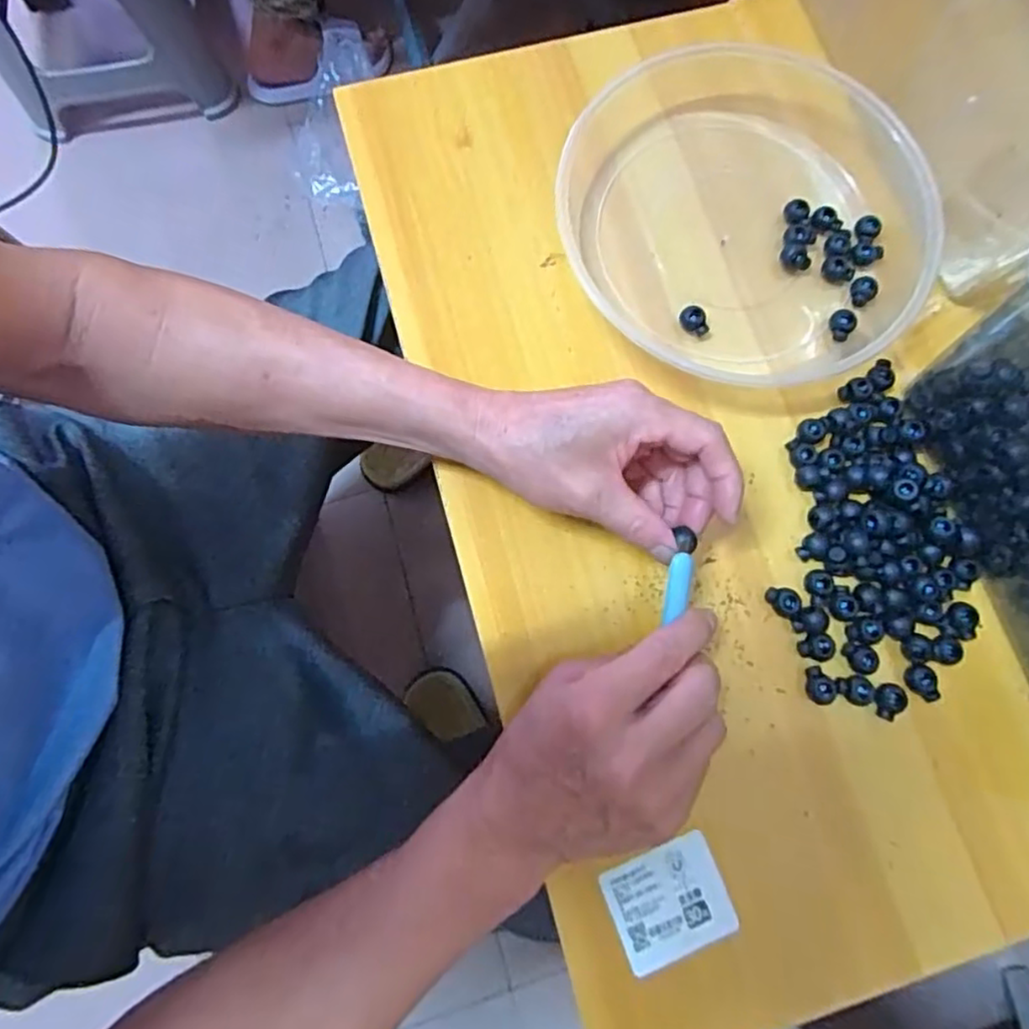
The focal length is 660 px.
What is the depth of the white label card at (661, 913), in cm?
33.6
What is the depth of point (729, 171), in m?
0.395
